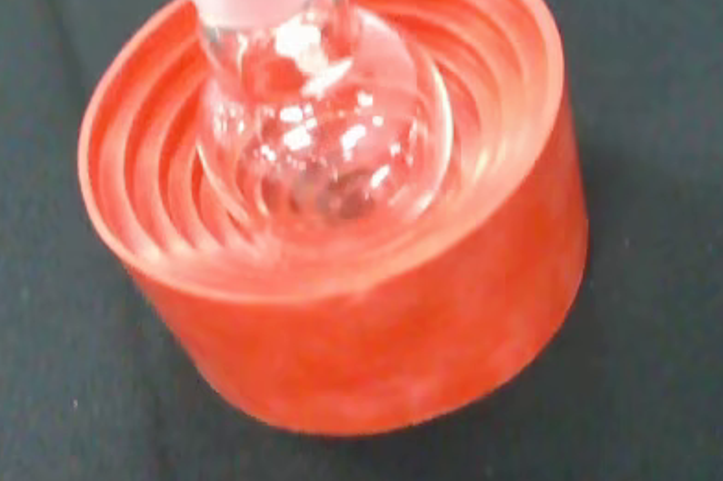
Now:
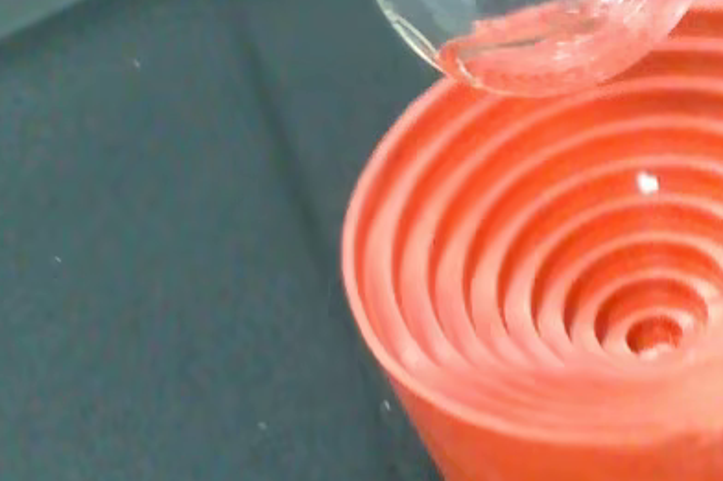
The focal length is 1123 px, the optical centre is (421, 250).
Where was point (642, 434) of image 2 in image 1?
[305, 292]
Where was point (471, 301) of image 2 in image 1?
[198, 186]
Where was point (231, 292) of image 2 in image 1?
[5, 173]
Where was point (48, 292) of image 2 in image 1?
out of view
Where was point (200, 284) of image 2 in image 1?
out of view
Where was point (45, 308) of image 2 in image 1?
out of view
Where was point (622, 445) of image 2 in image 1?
[289, 301]
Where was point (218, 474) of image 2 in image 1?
out of view
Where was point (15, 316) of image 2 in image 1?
out of view
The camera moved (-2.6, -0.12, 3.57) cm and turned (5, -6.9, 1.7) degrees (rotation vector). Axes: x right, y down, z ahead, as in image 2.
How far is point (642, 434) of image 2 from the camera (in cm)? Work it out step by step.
Same point in image 1: (305, 292)
Lens distortion: small
With the camera's turn undone = (305, 292) rotated by (-5, 6.9, -1.7) degrees = (443, 392)
Shift in x = 443 - 642 = -199 px
Pixels from centre = 443 - 421 = 22 px
Depth = (focal length · move right - pixels from centre · move ahead) / shift = (1123 · (-2.6) - 22 · 3.57) / (-199) = (-2919.8 - 78.54) / (-199) = -2998.34 / (-199) = 15.1 cm
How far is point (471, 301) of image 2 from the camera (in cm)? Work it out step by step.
Same point in image 1: (198, 186)
Lens distortion: small
With the camera's turn undone = (198, 186) rotated by (-5, 6.9, -1.7) degrees = (336, 289)
Shift in x = 336 - 471 = -135 px
Pixels from centre = 336 - 421 = -85 px
Depth = (focal length · move right - pixels from centre · move ahead) / shift = (1123 · (-2.6) - (-85) · 3.57) / (-135) = (-2919.8 - (-303.45)) / (-135) = -2616.35 / (-135) = 19.4 cm
